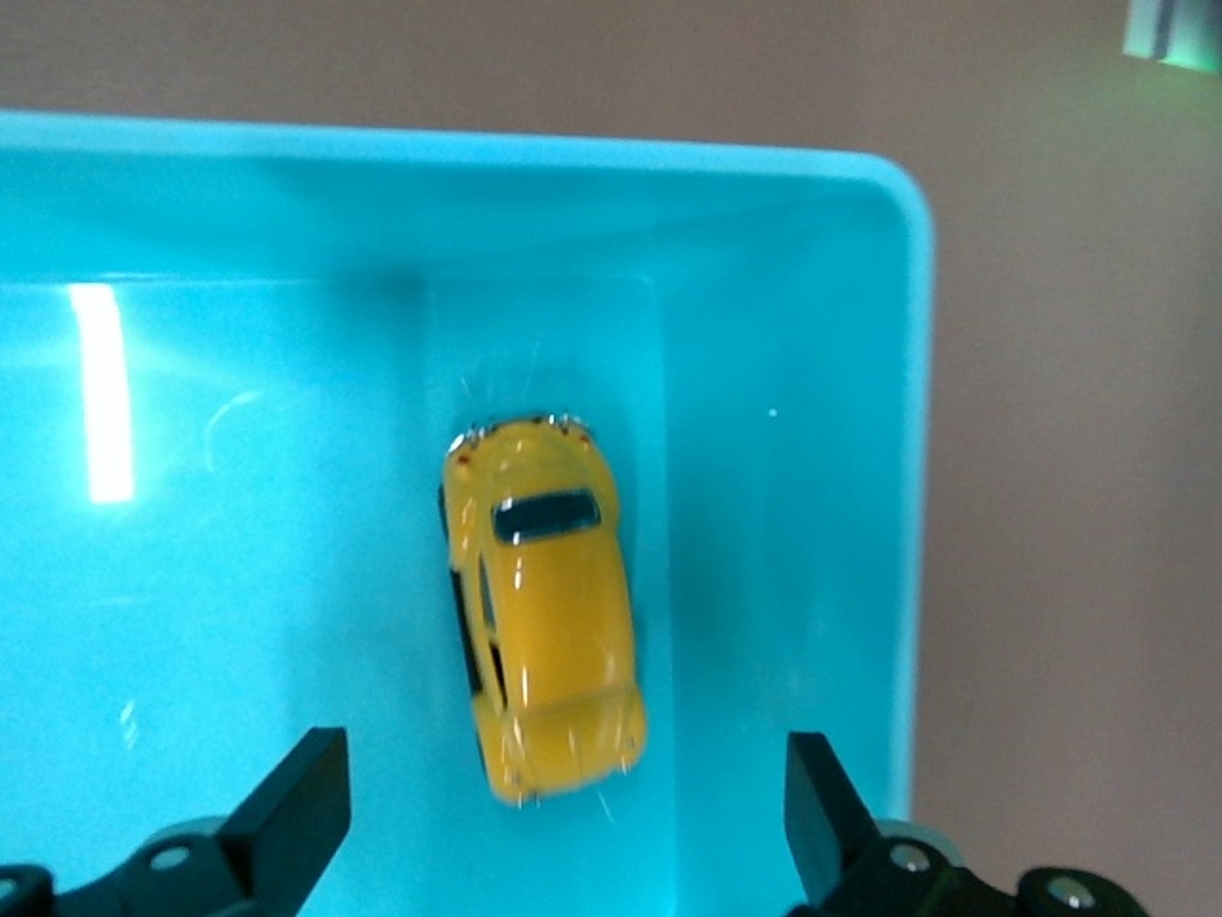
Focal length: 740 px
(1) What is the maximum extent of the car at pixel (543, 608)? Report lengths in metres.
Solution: Approximately 0.099 metres.
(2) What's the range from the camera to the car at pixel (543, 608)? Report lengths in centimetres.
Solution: Approximately 18.3 centimetres.
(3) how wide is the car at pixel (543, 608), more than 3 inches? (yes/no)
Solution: No.
